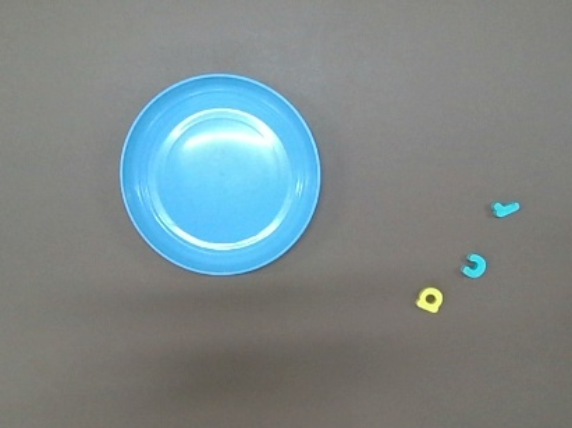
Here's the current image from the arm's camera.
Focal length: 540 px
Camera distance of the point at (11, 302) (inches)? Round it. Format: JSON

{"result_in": 22}

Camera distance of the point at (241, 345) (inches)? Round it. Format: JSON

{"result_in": 23}

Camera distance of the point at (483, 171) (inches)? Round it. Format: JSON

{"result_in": 22}

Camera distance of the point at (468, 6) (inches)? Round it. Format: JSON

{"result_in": 22}

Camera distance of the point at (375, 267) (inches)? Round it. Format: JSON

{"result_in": 23}

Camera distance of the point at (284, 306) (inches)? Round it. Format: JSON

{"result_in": 23}

